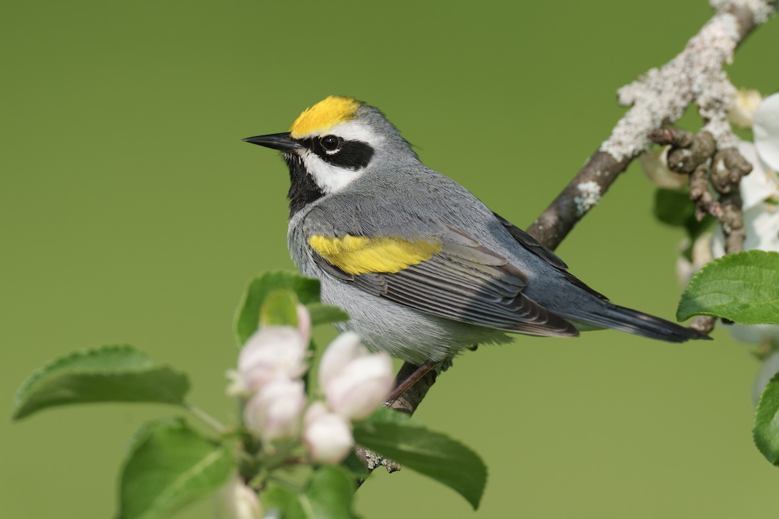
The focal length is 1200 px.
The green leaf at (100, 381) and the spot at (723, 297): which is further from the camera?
the spot at (723, 297)
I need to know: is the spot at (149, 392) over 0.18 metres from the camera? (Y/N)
Y
